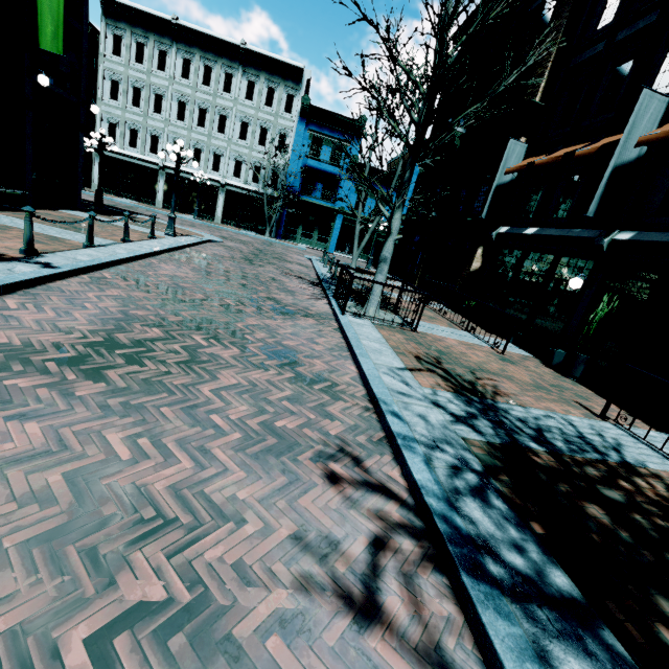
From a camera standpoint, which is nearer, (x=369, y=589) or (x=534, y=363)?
(x=369, y=589)

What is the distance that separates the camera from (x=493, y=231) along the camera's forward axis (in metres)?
13.4

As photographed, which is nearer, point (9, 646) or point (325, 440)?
point (9, 646)

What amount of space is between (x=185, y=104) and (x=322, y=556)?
34.1m

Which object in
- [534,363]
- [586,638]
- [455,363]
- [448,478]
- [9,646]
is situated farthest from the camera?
[534,363]

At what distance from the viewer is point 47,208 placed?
1262 centimetres

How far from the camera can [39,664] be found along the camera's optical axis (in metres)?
1.42

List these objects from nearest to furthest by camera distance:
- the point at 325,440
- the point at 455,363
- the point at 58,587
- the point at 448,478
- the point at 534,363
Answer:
the point at 58,587 < the point at 448,478 < the point at 325,440 < the point at 455,363 < the point at 534,363

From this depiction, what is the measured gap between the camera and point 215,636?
167 cm

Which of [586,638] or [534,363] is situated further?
[534,363]

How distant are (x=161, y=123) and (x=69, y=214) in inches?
777

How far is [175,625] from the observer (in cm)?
167

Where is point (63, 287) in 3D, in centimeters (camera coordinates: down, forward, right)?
(-78, 562, -456)

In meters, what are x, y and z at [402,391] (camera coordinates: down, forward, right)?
(0.82, 4.82, 0.99)

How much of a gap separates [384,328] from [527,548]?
5966mm

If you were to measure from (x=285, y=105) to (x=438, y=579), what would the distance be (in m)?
33.3

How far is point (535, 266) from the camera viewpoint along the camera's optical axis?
11453 millimetres

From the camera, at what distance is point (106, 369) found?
3.66 meters

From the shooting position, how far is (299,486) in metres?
2.77

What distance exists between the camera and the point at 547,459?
405cm

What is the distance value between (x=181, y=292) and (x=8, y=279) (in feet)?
8.87

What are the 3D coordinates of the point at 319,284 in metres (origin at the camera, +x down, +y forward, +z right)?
(-1.91, 12.84, -0.58)

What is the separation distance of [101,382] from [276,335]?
306 centimetres
